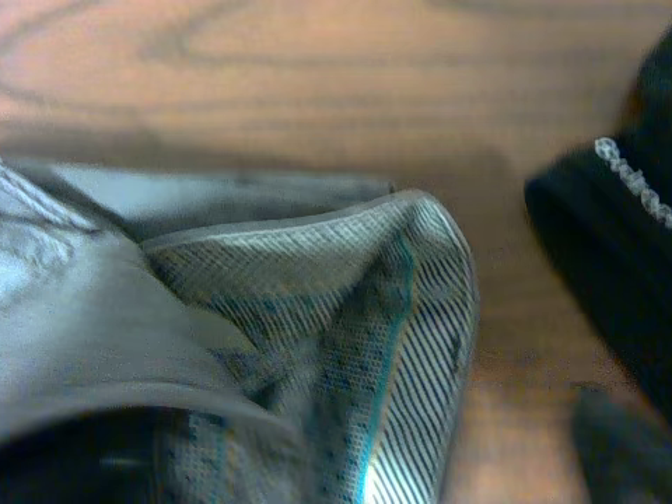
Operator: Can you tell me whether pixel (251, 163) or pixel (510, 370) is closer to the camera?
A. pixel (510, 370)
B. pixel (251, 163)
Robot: A
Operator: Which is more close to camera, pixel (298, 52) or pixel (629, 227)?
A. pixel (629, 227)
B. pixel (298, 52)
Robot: A
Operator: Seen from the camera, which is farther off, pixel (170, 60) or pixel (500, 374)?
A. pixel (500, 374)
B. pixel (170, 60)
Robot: B
